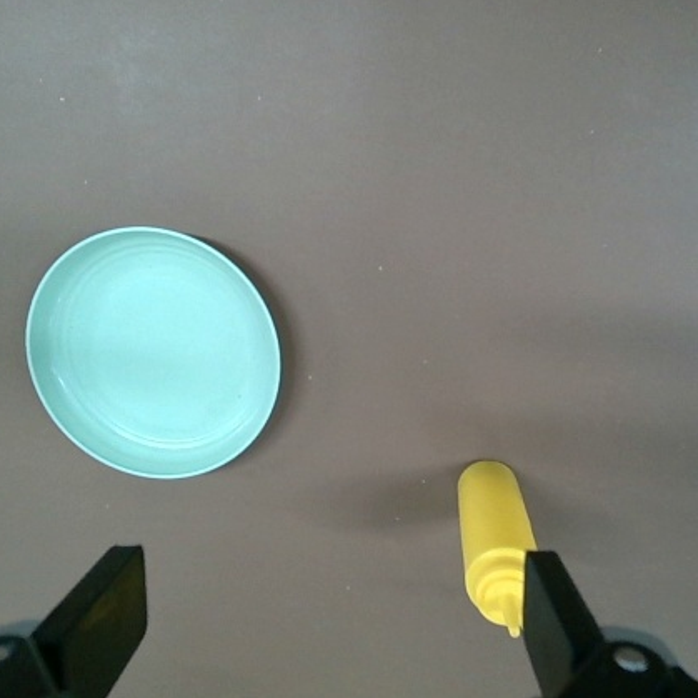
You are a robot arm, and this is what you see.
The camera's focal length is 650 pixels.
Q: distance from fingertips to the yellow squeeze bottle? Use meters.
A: 0.251 meters
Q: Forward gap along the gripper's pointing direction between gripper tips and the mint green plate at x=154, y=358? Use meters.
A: 0.348 meters
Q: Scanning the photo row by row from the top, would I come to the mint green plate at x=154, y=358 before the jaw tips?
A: yes
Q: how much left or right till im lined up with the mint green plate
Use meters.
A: left: 0.166 meters
